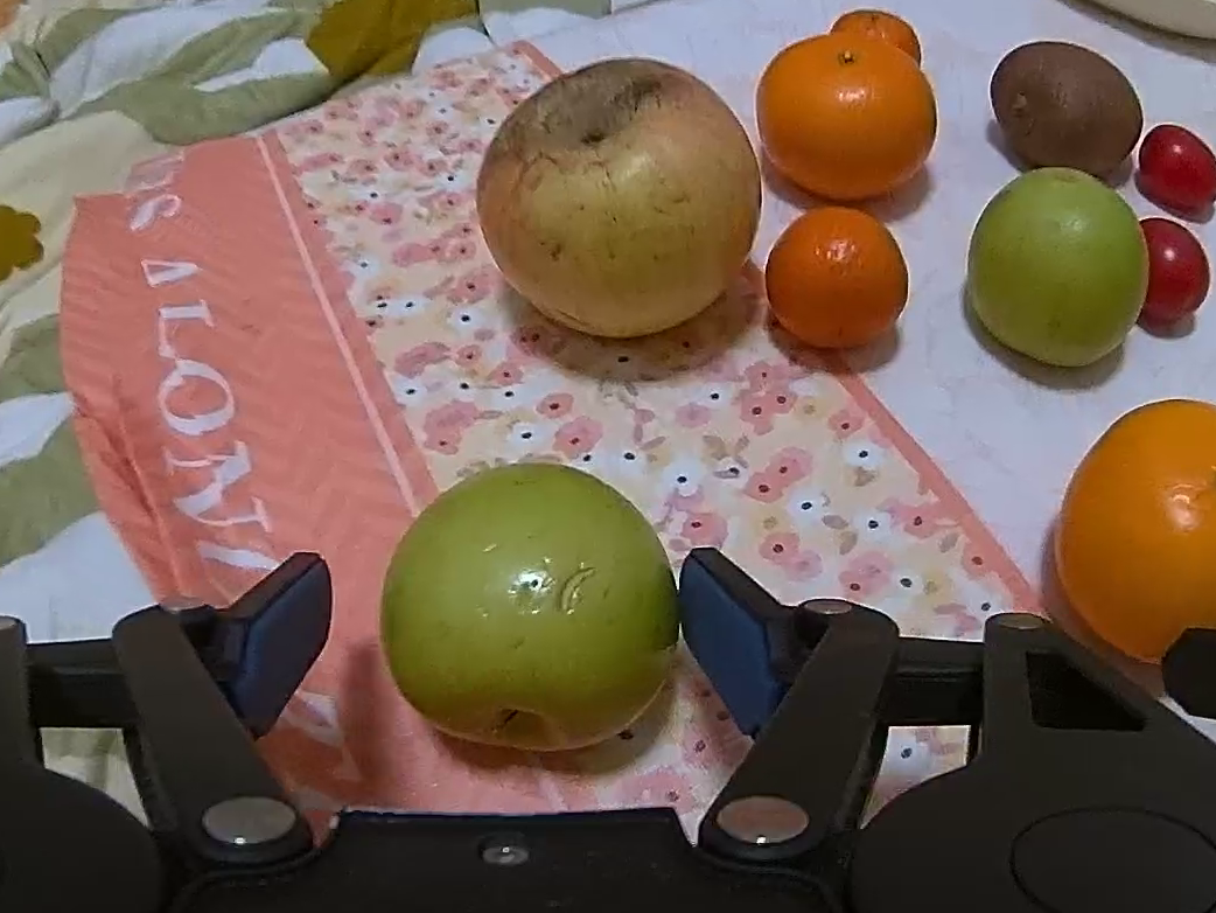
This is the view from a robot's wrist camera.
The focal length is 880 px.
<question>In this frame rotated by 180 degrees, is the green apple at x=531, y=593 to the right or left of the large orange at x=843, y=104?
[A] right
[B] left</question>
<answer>A</answer>
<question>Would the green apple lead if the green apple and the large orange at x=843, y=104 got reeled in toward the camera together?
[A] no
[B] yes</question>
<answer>B</answer>
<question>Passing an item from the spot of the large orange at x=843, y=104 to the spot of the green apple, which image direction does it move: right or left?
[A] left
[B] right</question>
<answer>A</answer>
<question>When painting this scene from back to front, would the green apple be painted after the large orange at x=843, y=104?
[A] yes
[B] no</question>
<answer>A</answer>
